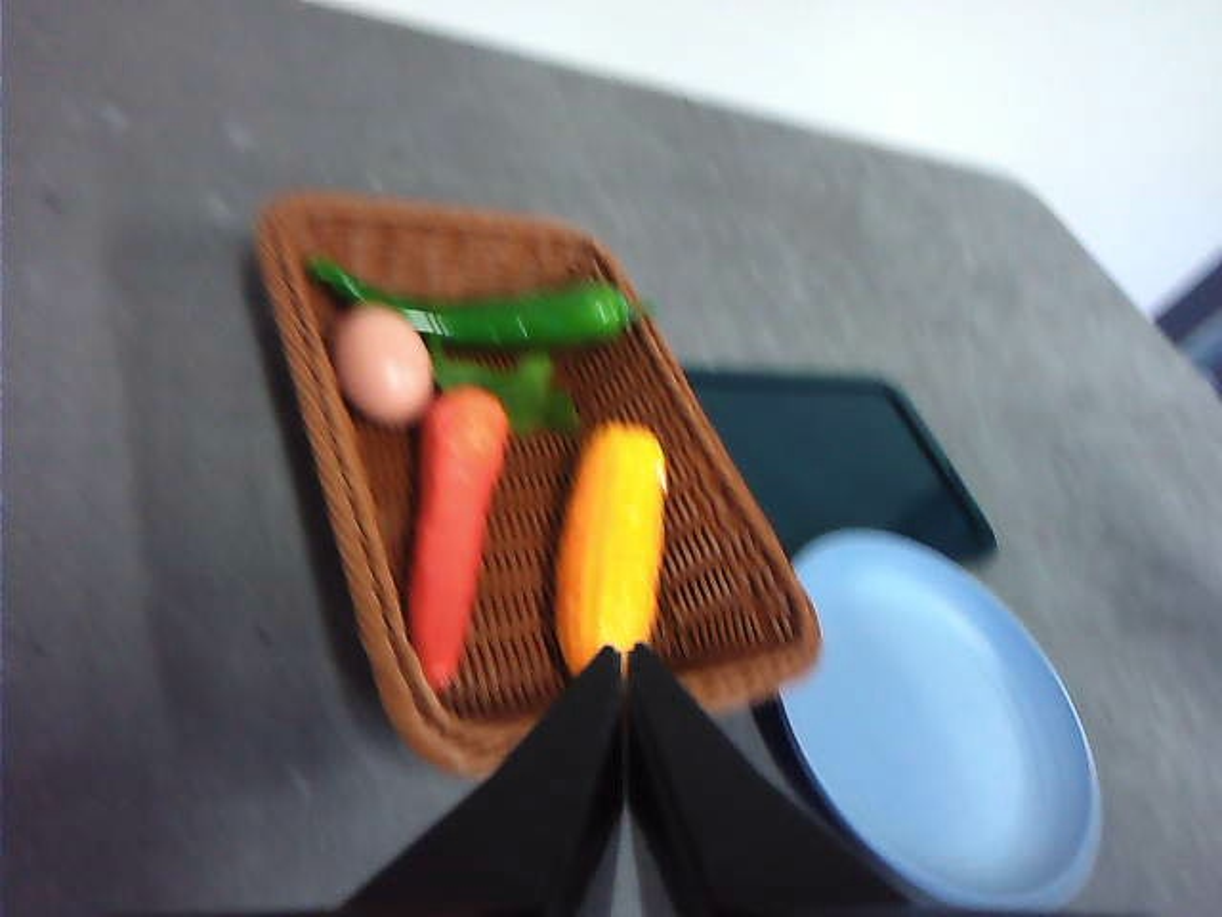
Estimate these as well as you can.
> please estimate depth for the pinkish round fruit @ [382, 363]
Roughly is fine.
About 15 inches
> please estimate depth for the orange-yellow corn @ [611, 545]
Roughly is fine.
About 15 inches
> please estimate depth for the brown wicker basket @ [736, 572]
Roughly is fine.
About 16 inches
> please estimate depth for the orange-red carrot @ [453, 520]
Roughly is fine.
About 14 inches
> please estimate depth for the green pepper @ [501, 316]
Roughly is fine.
About 18 inches
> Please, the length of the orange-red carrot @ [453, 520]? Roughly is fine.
About 5 inches
